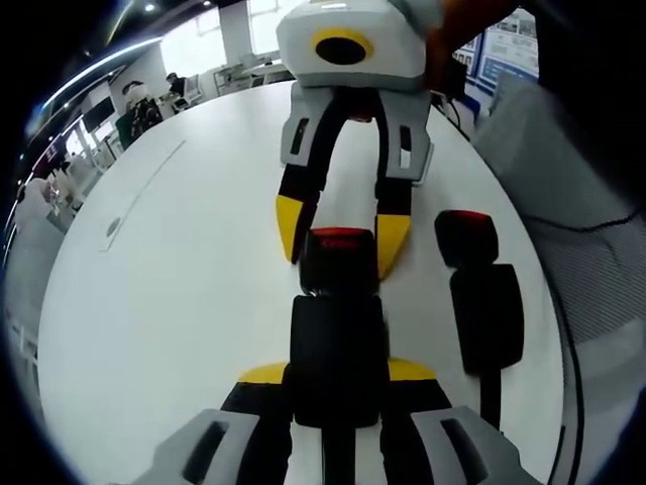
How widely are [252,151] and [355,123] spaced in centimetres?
16.7

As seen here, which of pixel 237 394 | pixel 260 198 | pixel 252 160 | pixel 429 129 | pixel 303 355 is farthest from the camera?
pixel 429 129

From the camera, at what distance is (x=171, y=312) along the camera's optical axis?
0.462 feet

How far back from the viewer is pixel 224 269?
0.162m

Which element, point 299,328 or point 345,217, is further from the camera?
point 345,217

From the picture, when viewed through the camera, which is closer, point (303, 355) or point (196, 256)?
point (303, 355)

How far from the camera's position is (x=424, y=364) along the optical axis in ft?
0.387

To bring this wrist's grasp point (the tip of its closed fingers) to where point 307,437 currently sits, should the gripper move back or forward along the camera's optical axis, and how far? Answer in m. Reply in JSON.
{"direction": "back", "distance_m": 0.020}

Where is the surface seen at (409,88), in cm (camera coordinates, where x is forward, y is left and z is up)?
(9.0, -4.5, 9.9)

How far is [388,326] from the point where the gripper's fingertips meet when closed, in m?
0.040

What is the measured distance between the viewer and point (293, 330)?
0.105m

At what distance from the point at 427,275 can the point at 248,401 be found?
0.143 m

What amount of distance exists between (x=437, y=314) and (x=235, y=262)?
0.162 metres

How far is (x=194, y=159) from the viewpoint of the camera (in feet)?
0.907

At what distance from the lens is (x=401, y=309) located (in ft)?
0.456

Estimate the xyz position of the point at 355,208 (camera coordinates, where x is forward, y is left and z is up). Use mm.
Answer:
(190, -21, 44)

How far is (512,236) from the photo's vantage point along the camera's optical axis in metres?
0.170

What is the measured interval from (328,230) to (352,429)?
121mm

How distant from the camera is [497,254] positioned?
13.6 cm

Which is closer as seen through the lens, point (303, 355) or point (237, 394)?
point (237, 394)

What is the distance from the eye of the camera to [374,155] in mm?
239

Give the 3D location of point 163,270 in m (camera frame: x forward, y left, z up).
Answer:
(0.164, 0.169, -0.013)

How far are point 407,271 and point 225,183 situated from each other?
22.2 cm

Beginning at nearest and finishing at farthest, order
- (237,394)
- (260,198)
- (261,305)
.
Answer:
(237,394)
(261,305)
(260,198)

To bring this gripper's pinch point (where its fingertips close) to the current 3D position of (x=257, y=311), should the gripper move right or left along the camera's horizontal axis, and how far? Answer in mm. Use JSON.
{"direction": "left", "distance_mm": 56}

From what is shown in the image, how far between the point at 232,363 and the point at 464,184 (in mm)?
293

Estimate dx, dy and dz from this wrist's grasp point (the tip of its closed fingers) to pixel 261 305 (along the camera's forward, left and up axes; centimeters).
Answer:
(2.9, 5.4, 2.4)
